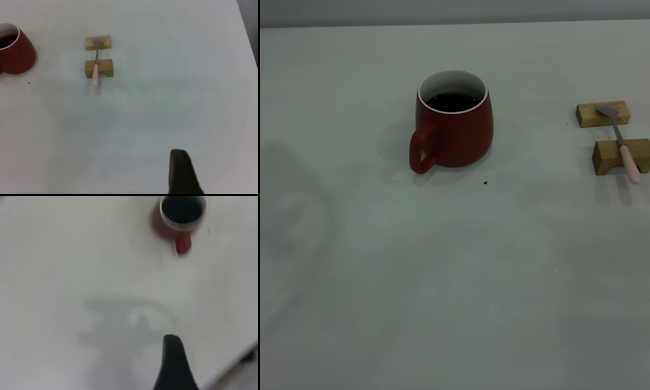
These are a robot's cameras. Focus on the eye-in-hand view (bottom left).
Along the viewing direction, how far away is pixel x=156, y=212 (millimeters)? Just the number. 464
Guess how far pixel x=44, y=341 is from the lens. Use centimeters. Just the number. 52.6
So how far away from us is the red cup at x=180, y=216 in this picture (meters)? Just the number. 0.469
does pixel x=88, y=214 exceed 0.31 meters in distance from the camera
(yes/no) Yes.
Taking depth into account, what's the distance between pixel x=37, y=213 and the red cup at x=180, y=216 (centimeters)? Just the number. 28.7
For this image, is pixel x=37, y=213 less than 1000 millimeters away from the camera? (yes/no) Yes.
